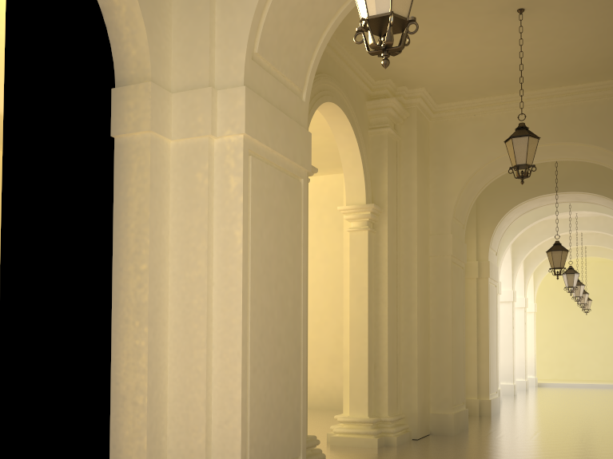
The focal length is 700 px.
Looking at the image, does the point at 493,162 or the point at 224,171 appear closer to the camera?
the point at 224,171

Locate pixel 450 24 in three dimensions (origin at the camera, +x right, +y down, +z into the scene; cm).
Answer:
(217, -306, 1107)

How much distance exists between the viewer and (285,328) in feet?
22.6

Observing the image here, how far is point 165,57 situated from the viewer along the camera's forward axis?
6.61 m

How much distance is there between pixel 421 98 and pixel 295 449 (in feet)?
28.1

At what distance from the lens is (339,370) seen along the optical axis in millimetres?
19296

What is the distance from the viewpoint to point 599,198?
17.7 m

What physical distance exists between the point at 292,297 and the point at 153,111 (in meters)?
2.23

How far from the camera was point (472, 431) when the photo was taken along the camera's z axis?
1408 centimetres

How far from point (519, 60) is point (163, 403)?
906cm

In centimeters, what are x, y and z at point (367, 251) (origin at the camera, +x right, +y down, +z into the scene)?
(108, 41, 1250)

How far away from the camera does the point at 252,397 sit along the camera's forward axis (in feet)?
20.1

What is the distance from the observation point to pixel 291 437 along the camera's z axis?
6812 millimetres

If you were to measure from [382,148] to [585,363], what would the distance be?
94.6ft

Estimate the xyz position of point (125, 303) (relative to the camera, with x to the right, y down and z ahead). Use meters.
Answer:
(-1.59, 0.65, 6.12)

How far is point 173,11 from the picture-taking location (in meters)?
6.76

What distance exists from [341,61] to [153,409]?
300 inches

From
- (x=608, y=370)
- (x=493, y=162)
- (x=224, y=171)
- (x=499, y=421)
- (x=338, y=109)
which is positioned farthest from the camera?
(x=608, y=370)

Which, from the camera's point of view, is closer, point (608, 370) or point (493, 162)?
point (493, 162)

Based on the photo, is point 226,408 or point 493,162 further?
point 493,162

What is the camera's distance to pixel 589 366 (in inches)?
1453

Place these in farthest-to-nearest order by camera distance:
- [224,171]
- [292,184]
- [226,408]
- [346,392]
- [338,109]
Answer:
[346,392] → [338,109] → [292,184] → [224,171] → [226,408]

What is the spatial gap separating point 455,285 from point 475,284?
404cm
